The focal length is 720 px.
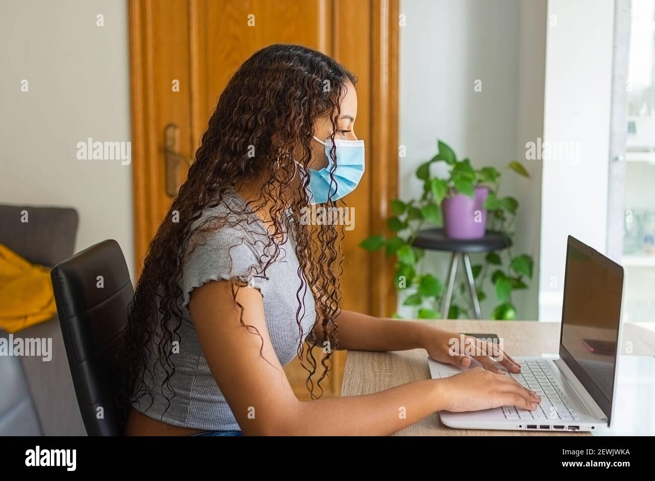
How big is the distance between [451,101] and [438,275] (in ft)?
2.36

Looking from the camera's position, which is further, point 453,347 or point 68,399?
point 68,399

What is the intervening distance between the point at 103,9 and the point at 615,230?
221 centimetres

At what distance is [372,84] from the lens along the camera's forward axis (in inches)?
116

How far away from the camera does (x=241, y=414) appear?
1.02 meters

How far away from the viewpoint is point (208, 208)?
1186 mm

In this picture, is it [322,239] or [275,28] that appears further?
[275,28]

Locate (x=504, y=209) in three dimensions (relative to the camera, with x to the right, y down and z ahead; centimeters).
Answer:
(70, -12, 284)

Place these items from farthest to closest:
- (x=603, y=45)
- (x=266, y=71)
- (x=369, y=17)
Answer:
(x=369, y=17), (x=603, y=45), (x=266, y=71)

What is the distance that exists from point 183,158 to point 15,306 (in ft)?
3.08

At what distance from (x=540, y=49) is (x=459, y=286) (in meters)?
0.99

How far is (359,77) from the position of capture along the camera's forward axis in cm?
295

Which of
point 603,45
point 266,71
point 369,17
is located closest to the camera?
point 266,71

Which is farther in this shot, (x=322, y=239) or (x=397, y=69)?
(x=397, y=69)

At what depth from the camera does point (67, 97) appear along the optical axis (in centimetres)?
308

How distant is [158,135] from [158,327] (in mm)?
1992

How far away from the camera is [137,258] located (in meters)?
3.14

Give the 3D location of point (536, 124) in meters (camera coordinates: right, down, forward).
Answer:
(0.75, -0.42, 2.57)

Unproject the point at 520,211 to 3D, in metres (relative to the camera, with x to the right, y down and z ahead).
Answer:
(0.76, -0.12, 2.83)

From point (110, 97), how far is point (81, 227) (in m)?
0.57

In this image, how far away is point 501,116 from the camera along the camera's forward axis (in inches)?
114

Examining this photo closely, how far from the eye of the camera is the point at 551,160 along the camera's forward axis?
2439 millimetres

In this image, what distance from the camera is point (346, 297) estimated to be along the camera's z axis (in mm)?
3102
